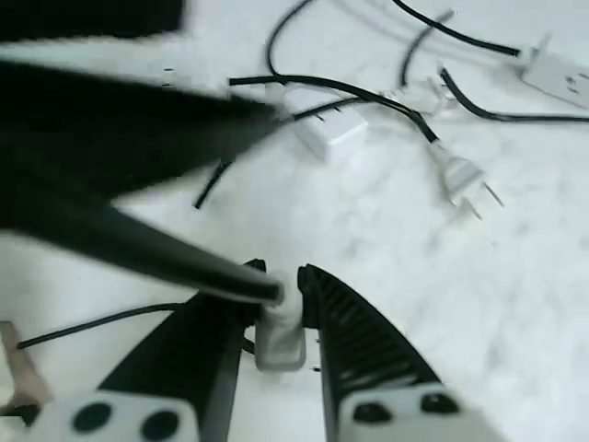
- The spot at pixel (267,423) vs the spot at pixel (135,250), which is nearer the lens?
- The spot at pixel (135,250)
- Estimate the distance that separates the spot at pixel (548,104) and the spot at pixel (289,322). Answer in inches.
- Around 9.3 in
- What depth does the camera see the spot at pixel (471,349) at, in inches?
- Around 7.8 in
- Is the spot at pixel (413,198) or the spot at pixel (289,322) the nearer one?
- The spot at pixel (289,322)
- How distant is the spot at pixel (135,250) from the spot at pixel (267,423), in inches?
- Around 6.5 in
